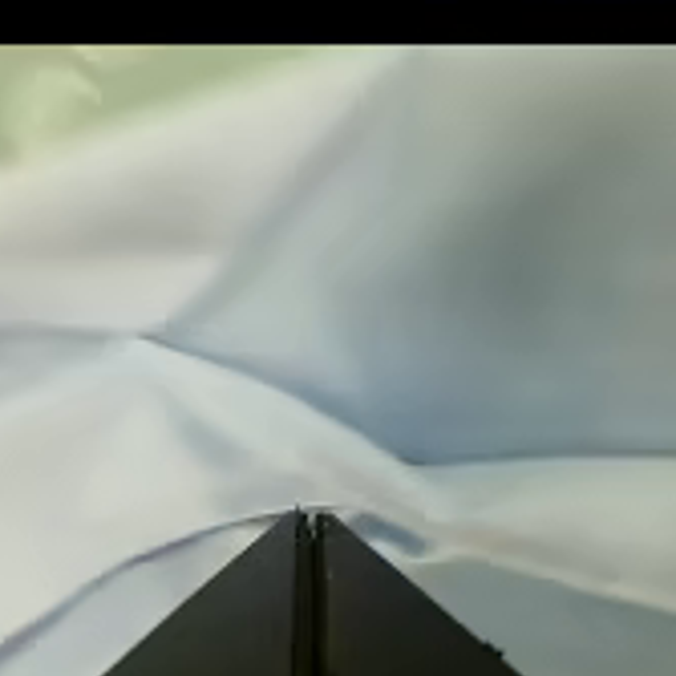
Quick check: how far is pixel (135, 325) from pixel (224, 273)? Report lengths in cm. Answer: 2.6
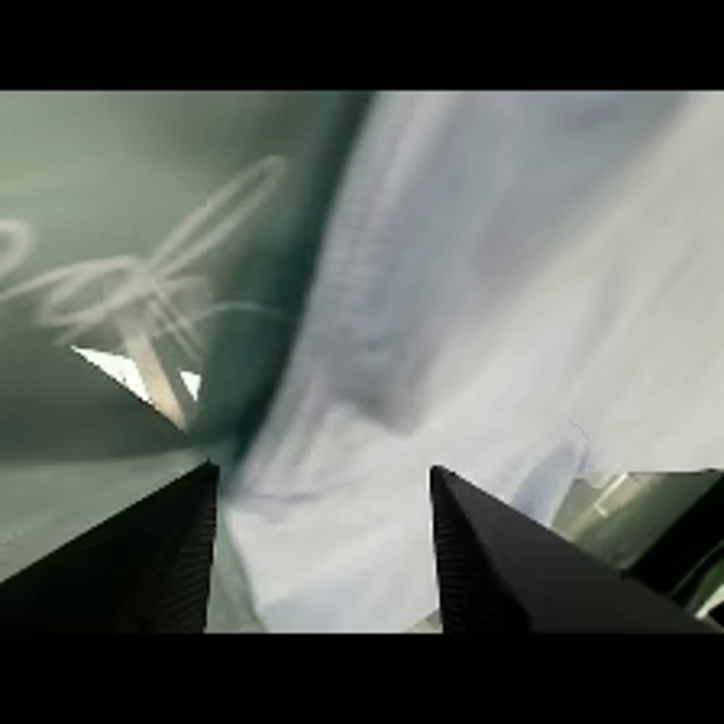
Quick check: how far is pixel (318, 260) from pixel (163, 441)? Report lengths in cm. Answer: 5.2
